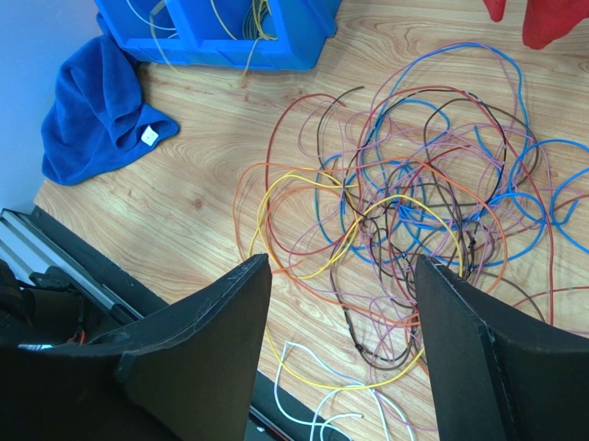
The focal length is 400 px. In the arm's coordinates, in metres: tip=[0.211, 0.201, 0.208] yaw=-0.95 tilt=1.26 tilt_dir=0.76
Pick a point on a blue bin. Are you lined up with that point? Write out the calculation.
Blue bin: pixel (196, 43)
Where the gripper would land, going straight down: (445, 316)
Gap right in the image: about -0.243 m
Gap up in the image: about 0.314 m
Image right, in the arm's axes = (cos(yaw), sin(yaw)) = (cos(-0.95), sin(-0.95)) = (0.582, -0.813)
Image up, in the arm's axes = (-sin(yaw), cos(yaw)) = (0.813, 0.582)
Move = gap right * image right + gap up * image up = -0.243 * (0.582, -0.813) + 0.314 * (0.813, 0.582) = (0.114, 0.380) m
New position = tip + move = (0.211, 0.201) + (0.114, 0.380) = (0.325, 0.581) m
Distance to move = sqrt(0.114^2 + 0.380^2) = 0.397 m
Lined up (within 0.02 m)? 0.397 >= 0.02, so no
